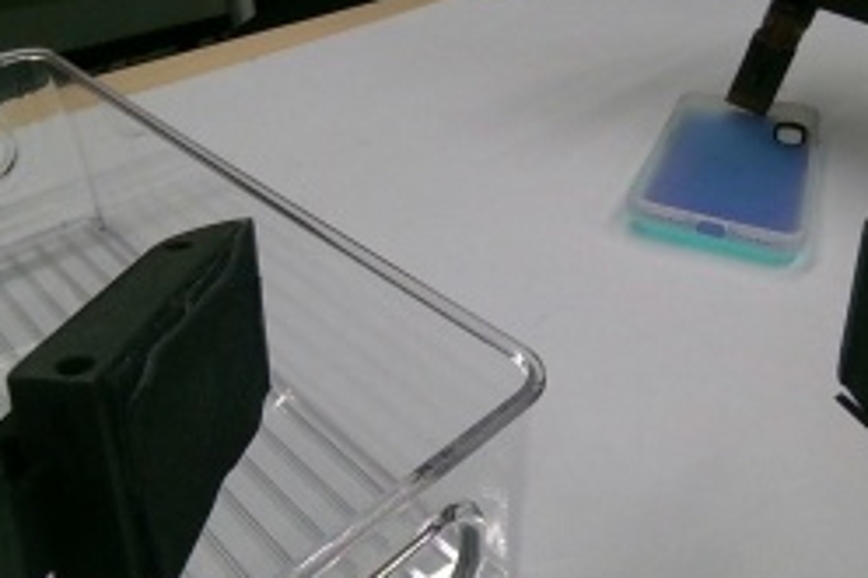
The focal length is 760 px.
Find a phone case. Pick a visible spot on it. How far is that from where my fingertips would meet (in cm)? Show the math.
Where the fingertips would meet: pixel (570, 276), depth ≈ 11.2 cm
Phone case: pixel (722, 187), depth ≈ 35.0 cm
Forward = object depth - fingertip depth = 35.0 - 11.2 = 23.8 cm
Right of the fingertips ≈ 9.1 cm
Down from the fingertips ≈ -3.7 cm
Total distance = sqrt(forward^2 + right^2 + down^2) = sqrt(23.8^2 + 9.1^2 + (-3.7)^2) = 25.7 cm
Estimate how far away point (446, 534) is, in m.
0.141
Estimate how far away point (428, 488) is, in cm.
12.9
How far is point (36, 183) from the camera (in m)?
0.305
